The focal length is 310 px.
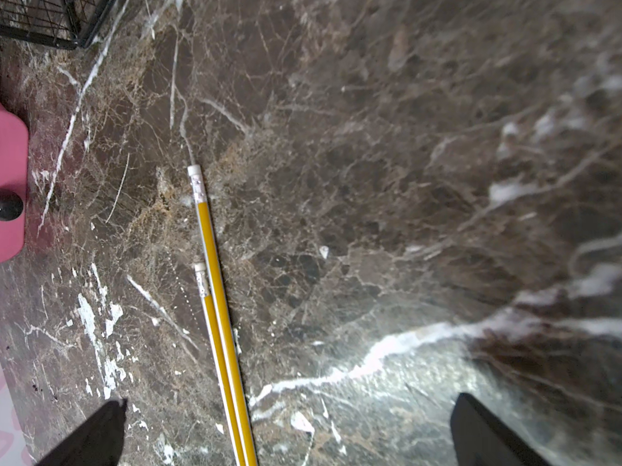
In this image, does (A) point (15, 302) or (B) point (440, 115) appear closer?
(B) point (440, 115)

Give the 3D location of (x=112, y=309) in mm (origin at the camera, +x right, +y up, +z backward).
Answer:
(-174, -63, -250)

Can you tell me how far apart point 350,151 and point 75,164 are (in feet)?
0.799

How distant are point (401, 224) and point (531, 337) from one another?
52mm

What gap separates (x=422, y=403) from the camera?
0.130 metres

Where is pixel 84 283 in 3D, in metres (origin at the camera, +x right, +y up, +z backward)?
(-0.217, -0.045, -0.270)

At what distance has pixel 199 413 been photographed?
21.0 cm

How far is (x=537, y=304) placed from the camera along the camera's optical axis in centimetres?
10.7

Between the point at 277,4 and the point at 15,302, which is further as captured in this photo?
the point at 15,302

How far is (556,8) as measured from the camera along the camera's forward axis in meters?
0.095

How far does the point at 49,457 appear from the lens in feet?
0.206

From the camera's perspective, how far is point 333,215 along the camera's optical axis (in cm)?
13.6

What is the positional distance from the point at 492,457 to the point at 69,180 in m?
0.322

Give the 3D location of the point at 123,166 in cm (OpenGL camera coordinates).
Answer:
(-13.3, 4.4, -20.6)

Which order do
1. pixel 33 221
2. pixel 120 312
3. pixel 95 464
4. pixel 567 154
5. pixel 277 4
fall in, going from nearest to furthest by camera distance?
pixel 95 464
pixel 567 154
pixel 277 4
pixel 120 312
pixel 33 221

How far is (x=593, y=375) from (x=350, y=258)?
80 millimetres

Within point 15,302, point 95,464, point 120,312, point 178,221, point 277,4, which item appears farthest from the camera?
point 15,302

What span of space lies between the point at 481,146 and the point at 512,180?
13mm

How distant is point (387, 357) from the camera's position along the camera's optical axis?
134 mm

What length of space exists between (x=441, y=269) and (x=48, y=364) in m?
0.491

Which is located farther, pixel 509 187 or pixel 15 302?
pixel 15 302

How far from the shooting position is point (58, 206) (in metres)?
0.272

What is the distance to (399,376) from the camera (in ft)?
0.437
